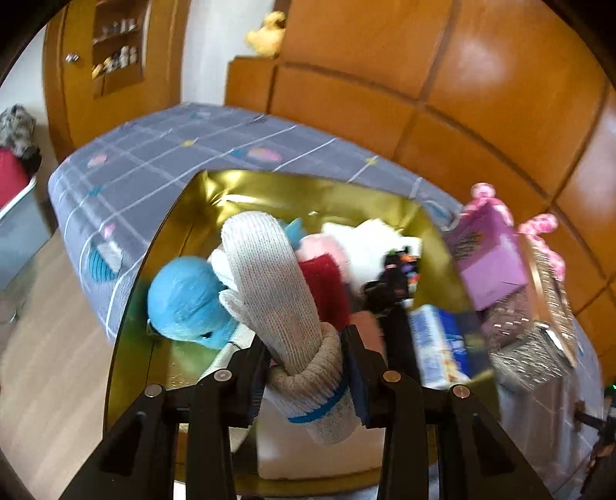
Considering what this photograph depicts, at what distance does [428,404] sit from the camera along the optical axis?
0.065 meters

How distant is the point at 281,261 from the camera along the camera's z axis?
0.102m

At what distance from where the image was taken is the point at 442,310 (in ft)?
0.611

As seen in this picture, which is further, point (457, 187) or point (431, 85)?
point (457, 187)

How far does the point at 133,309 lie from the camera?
128mm

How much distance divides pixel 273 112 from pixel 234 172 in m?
0.478

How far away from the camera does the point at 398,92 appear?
1.267 ft

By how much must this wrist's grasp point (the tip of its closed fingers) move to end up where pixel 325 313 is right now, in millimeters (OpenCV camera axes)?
(12, -7, 10)

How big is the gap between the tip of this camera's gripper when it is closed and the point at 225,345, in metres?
0.061

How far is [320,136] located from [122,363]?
0.549 m

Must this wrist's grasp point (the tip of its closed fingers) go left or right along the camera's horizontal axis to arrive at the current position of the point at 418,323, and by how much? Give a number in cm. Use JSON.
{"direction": "right", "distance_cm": 9.6}

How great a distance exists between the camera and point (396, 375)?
75 millimetres

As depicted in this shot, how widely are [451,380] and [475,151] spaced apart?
485mm

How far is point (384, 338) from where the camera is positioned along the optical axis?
0.571 feet

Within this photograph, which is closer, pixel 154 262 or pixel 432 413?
pixel 432 413

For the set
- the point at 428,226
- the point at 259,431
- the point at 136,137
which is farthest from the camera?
the point at 136,137

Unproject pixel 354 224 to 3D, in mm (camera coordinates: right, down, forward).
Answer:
(63, -57, 299)

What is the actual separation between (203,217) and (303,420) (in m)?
0.241

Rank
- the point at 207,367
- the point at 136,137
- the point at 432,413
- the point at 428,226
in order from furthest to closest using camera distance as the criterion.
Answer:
the point at 136,137 > the point at 428,226 > the point at 207,367 > the point at 432,413

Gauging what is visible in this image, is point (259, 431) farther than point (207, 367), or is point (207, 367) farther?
point (207, 367)

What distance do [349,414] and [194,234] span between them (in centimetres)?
22.9

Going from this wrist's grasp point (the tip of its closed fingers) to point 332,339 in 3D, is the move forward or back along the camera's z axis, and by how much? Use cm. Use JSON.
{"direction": "back", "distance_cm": 2.3}

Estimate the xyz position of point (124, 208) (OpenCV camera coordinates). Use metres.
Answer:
(-0.246, -0.081, 0.241)

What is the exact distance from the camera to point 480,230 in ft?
0.702

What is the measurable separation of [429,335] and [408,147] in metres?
0.463

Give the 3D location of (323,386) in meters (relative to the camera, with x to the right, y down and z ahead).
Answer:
(0.007, 0.051, 0.093)

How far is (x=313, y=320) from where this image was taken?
0.105m
